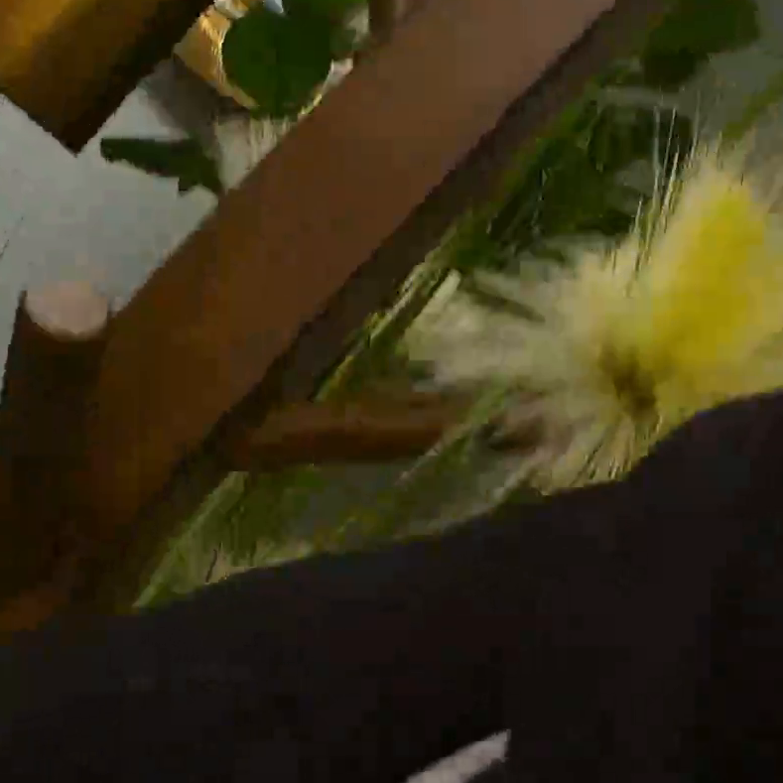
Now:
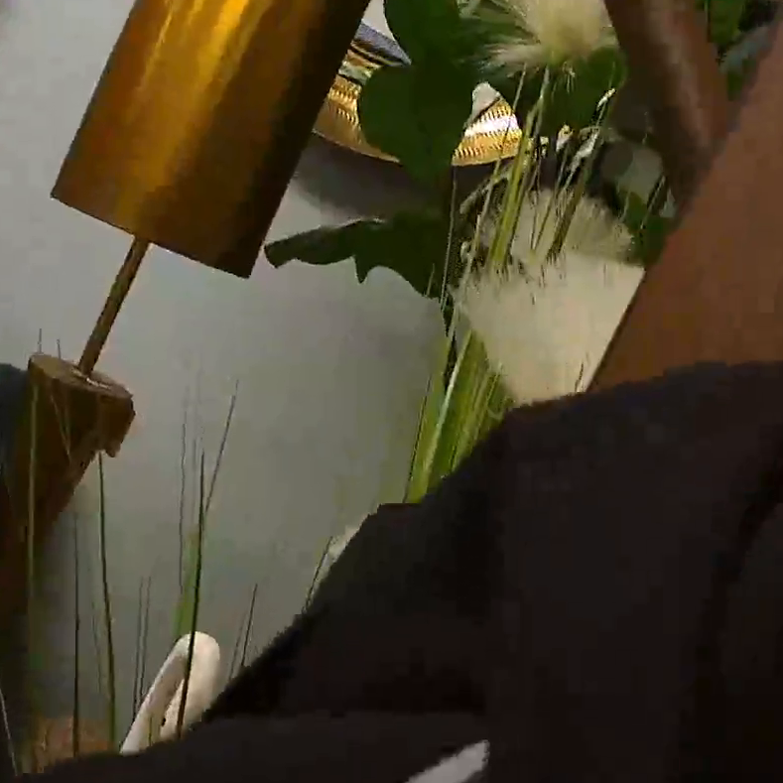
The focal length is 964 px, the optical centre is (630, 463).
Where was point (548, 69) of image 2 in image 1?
hidden
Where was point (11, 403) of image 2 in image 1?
out of view
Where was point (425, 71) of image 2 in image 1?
[290, 27]
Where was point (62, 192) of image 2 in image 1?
out of view
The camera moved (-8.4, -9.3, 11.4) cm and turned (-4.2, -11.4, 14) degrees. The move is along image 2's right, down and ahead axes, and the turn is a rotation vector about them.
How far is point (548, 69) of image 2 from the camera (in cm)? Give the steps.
Same point in image 1: hidden, so can't triangulate
Estimated depth ≈ 84.8 cm
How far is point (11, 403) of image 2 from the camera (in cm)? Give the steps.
Same point in image 1: out of view, so can't triangulate
Estimated depth ≈ 125.8 cm
